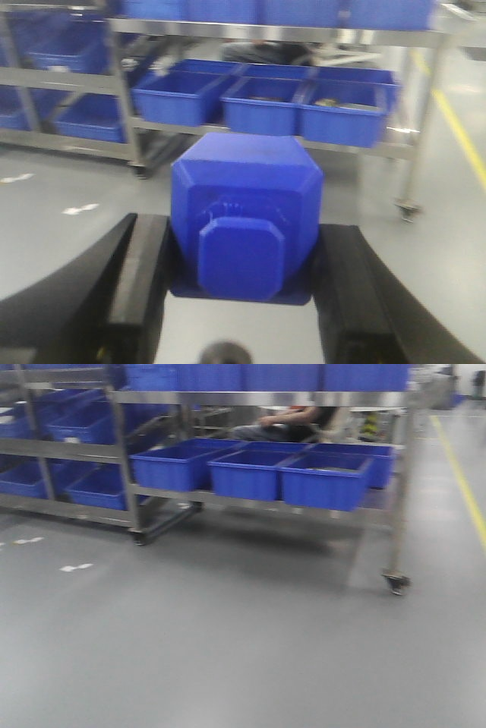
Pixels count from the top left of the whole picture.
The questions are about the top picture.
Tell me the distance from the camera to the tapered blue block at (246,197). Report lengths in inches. 3.9 inches
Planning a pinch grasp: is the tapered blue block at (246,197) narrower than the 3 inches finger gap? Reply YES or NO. YES
